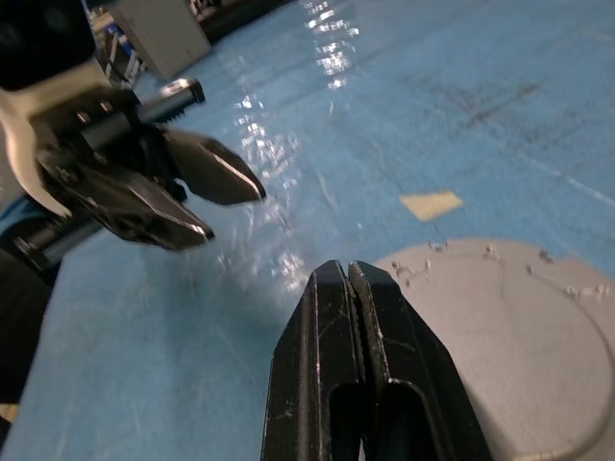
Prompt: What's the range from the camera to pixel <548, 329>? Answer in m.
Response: 0.089 m from the camera.

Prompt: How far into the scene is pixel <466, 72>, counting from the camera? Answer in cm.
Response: Roughly 29.8 cm.

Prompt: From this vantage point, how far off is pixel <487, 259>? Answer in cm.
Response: Depth: 10.6 cm.

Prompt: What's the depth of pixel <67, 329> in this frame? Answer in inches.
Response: Somewhere near 10.8 in.

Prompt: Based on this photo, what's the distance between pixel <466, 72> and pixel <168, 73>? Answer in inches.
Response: About 23.2 in, straight-line.

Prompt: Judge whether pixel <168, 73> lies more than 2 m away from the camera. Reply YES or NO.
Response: NO

